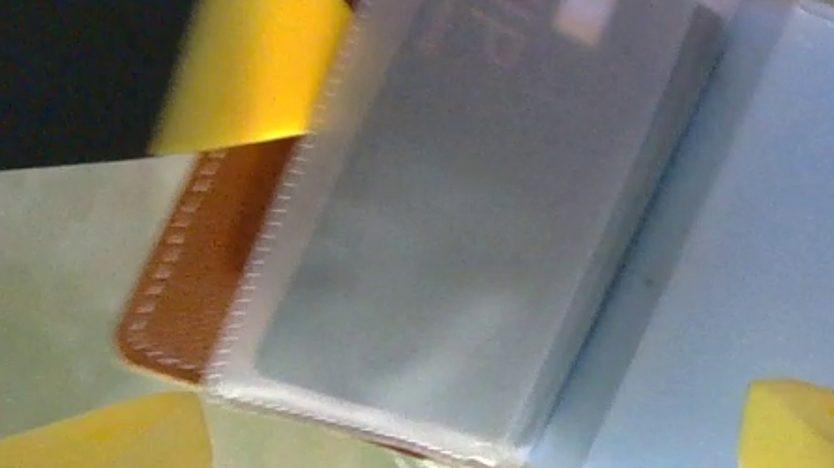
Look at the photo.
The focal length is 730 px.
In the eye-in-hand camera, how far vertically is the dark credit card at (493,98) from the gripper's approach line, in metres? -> up: 0.030
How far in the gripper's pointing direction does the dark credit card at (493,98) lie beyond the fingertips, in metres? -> 0.037
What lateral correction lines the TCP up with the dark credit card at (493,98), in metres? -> right: 0.003
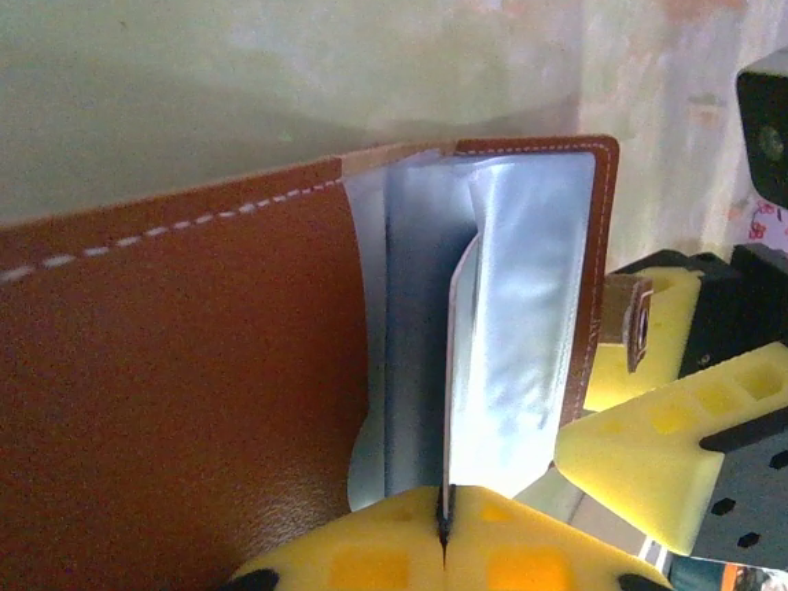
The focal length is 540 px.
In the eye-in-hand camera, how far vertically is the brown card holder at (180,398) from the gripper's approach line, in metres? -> up: 0.028
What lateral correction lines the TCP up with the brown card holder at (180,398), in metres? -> left: 0.035
